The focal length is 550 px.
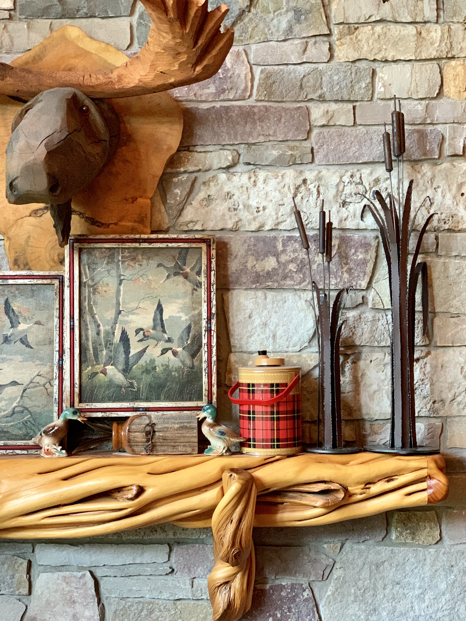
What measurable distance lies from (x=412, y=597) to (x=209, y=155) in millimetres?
1200

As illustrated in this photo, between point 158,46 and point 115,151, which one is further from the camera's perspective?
point 115,151

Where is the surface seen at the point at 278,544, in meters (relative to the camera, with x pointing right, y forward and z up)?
(0.11, 1.33, -0.57)

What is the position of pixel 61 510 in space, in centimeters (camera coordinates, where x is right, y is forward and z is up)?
(-36, 114, -42)

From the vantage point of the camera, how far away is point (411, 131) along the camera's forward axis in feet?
4.66

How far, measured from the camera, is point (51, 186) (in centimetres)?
113

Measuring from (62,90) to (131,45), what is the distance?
12.9 inches

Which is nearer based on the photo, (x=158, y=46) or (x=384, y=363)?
(x=158, y=46)

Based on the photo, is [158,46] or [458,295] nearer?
[158,46]

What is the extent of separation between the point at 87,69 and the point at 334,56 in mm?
638

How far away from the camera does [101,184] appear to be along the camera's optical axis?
138 cm

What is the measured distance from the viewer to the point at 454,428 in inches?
53.7

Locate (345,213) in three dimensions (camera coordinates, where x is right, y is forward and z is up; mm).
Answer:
(289, 1407, 249)

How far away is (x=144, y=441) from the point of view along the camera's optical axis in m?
1.23

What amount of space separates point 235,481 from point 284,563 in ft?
1.17

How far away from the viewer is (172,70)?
1.19m

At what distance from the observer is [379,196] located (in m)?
1.30

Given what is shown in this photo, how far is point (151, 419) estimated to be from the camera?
1.24 metres

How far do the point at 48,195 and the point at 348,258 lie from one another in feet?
2.41

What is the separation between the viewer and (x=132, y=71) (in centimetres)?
122

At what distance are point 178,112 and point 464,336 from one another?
920 millimetres
